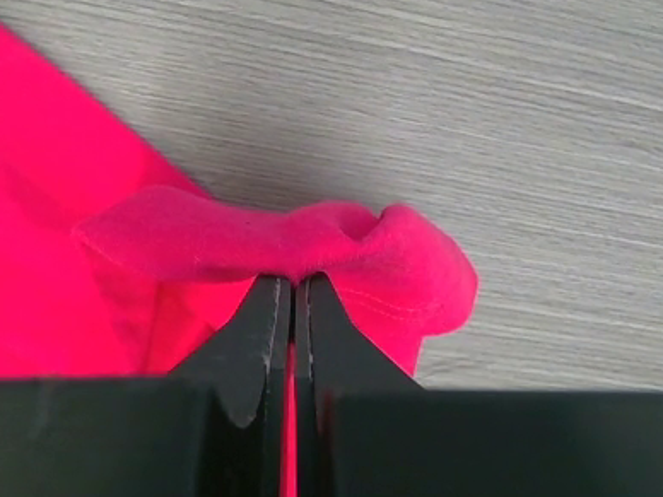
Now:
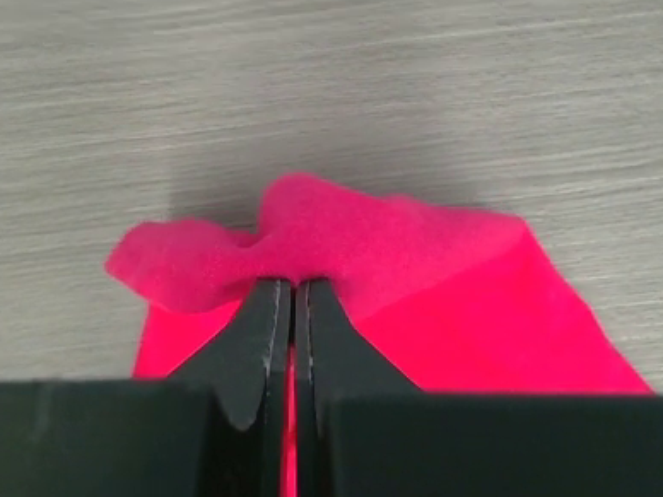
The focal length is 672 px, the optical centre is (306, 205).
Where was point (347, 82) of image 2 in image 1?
out of view
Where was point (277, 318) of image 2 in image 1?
on the gripper
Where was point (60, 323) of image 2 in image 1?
[195, 102]
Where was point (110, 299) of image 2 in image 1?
[262, 92]
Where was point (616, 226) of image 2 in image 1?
out of view
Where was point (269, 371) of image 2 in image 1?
on the gripper
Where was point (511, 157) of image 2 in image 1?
out of view
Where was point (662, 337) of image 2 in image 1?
out of view
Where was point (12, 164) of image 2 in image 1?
out of view
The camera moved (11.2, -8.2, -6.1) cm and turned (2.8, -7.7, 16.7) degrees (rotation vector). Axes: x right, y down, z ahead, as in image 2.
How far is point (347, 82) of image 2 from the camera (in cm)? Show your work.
Match in image 1: out of view, so can't triangulate
Estimated depth: about 35.9 cm
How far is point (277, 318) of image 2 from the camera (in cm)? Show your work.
Match in image 1: it moves with the camera, so can't triangulate
Estimated depth: about 11.1 cm
